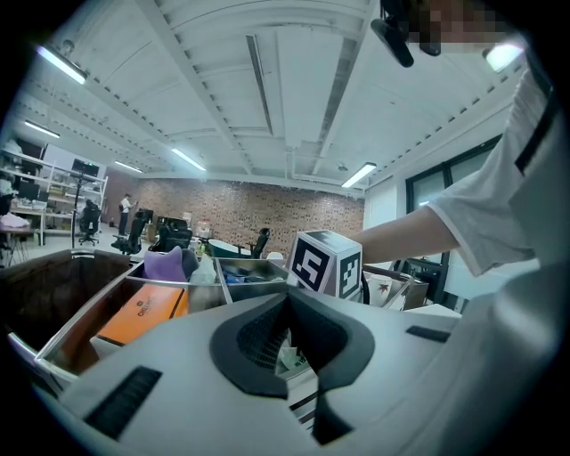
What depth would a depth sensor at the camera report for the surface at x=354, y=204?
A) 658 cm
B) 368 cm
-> B
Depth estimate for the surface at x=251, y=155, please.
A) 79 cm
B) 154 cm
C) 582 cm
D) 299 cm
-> D
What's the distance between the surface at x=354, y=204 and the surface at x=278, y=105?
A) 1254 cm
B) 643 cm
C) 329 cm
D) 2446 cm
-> C
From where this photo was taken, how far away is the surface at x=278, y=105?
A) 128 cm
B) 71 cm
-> A
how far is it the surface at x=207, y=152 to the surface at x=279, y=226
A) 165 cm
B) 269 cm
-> B
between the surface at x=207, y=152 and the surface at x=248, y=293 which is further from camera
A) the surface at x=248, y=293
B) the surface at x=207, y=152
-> B
